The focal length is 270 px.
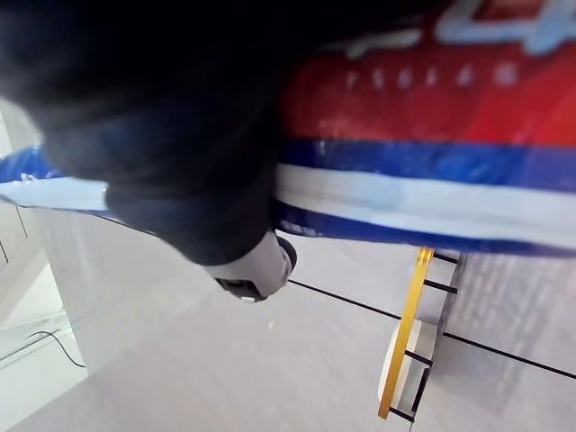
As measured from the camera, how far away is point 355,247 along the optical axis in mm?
417

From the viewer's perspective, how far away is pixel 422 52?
0.170ft

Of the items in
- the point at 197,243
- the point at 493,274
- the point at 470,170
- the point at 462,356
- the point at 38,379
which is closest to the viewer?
the point at 470,170

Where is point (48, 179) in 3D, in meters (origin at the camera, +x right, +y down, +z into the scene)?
(-0.100, -0.020, 0.118)

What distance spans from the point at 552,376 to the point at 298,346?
369 mm

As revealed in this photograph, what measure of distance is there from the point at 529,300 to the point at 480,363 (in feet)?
0.372

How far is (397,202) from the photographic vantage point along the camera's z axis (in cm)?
6.3

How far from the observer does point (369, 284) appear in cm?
42.3

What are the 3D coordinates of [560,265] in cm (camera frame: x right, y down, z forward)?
(31.0, 4.3, 29.7)

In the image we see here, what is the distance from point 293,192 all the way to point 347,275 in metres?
0.388

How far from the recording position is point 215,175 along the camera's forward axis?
65 mm

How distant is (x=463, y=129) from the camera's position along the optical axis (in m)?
0.052

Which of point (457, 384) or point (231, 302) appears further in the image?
point (231, 302)

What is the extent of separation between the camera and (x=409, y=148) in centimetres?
5.8

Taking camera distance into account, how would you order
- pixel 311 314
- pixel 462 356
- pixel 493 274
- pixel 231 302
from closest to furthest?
pixel 493 274
pixel 462 356
pixel 311 314
pixel 231 302

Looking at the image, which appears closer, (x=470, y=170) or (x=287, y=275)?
(x=470, y=170)

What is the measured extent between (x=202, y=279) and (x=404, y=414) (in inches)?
17.96

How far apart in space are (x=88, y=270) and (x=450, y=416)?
1.061m

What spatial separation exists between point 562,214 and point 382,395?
14.25 inches

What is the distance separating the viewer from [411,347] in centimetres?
32.0

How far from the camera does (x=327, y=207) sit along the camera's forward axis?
0.072 m

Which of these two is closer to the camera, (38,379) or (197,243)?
(197,243)

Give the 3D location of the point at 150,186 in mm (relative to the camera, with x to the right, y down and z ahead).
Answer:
(-31, -10, 65)
